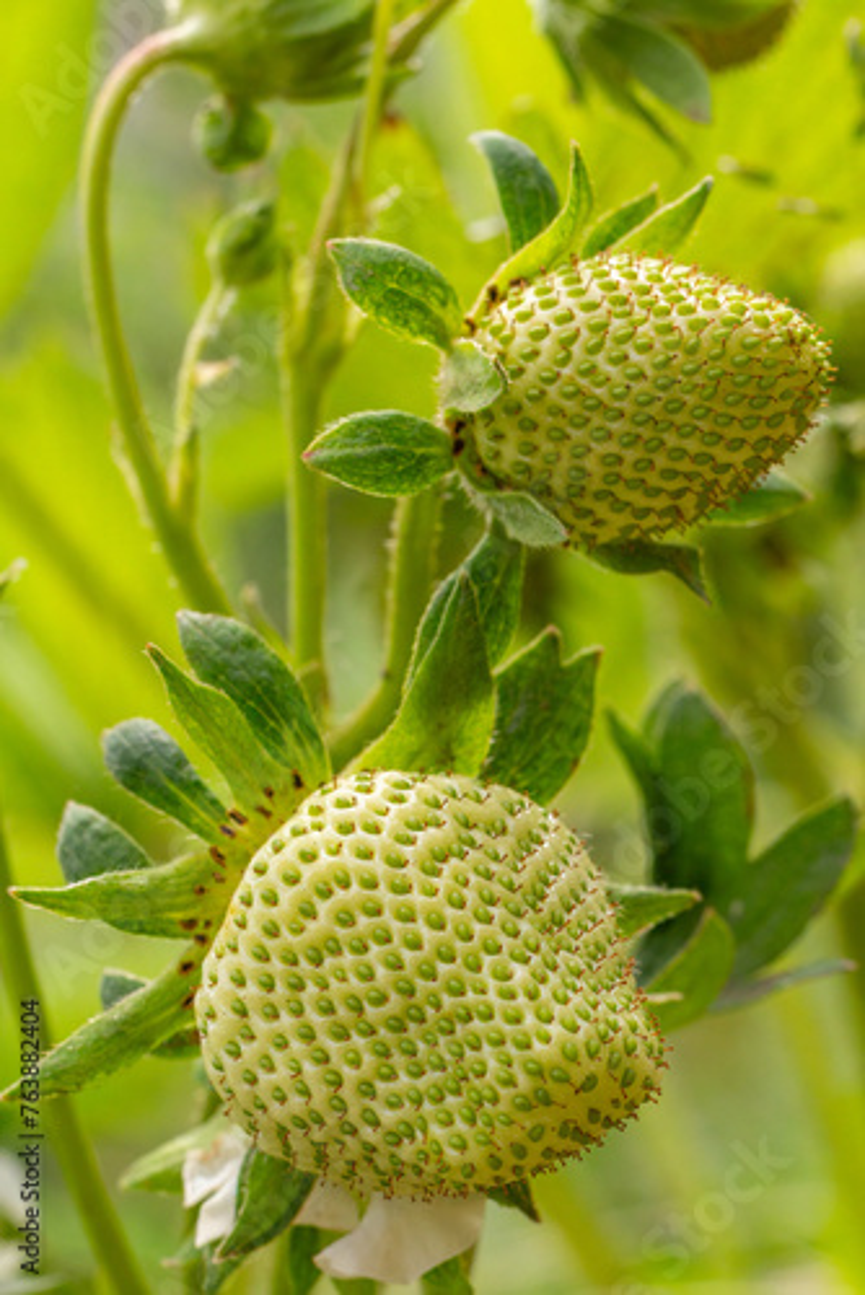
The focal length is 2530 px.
In the comparison between the green sepal at pixel (x=138, y=897) and the green stem at pixel (x=115, y=335), the closer to the camera is the green sepal.
Checking the small green strawberry at pixel (x=426, y=990) against the point at (x=405, y=24), the one with less depth is the small green strawberry at pixel (x=426, y=990).
The camera is separated from the white flower petal at pixel (x=405, y=1239) by 12.6 centimeters.
The real-world distance between the point at (x=405, y=24) and the green sepal at pixel (x=138, y=897) is approximately 5.9 centimeters.
The point at (x=607, y=457) appears at a camera distance of 13.1 centimeters.
